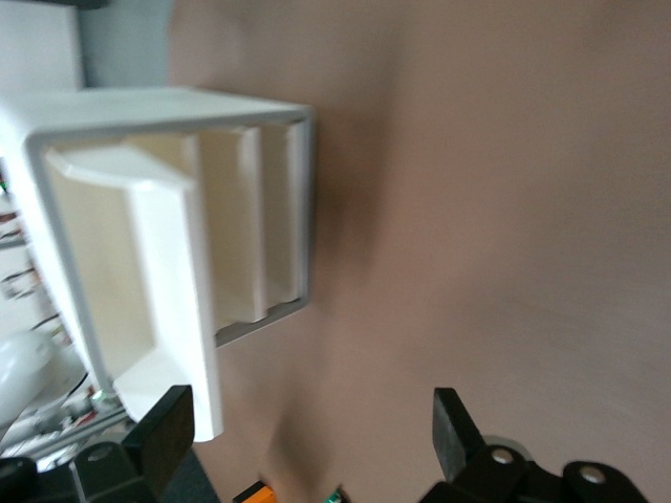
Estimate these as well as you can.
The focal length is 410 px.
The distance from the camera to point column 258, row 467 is 38.3 inches.
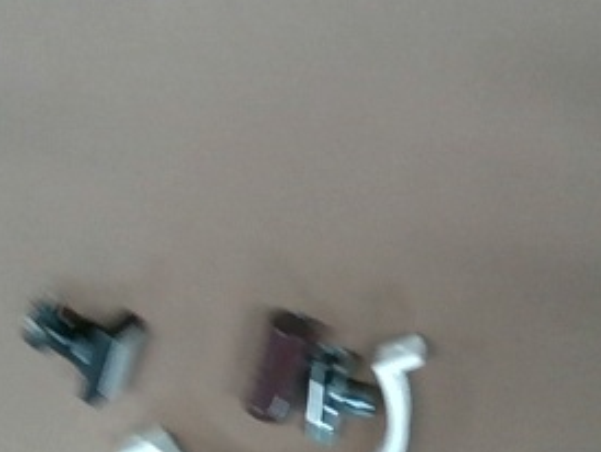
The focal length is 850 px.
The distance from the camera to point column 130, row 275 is 19.7 inches.
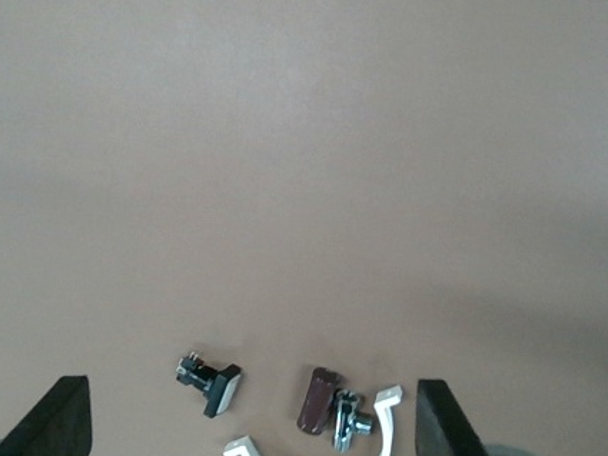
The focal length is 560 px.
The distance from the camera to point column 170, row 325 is 23.7 inches.
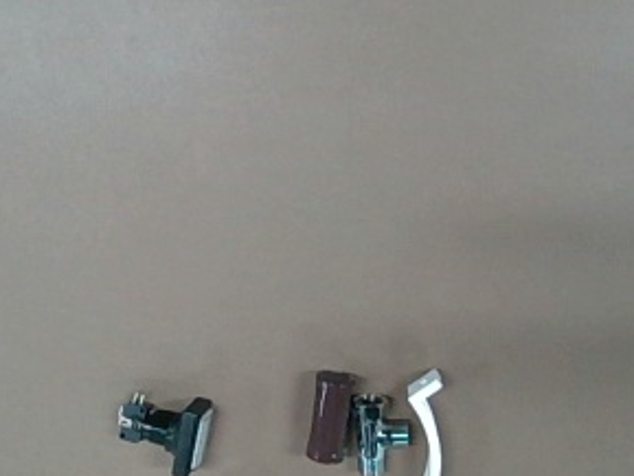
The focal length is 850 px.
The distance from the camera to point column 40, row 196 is 23.7 inches.
